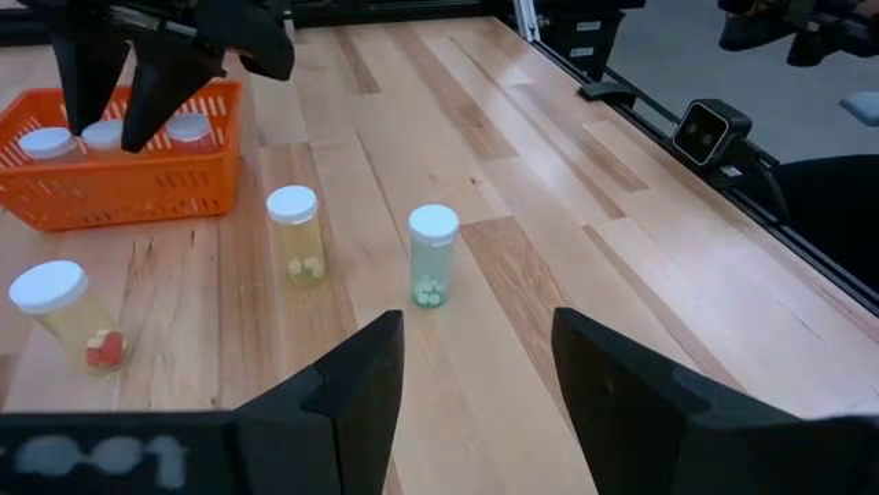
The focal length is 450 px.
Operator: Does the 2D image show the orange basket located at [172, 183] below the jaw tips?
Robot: No
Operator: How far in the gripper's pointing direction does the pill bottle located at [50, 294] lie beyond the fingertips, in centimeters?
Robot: 7.5 centimeters
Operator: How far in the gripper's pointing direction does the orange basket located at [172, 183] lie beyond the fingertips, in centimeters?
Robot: 19.0 centimeters
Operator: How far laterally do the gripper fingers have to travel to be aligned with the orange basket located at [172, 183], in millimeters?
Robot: Left 188 millimeters
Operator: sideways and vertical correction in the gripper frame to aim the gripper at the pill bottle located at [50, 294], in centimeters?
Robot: Left 18.0 centimeters, down 2.7 centimeters
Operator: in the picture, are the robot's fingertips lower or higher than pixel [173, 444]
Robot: Higher
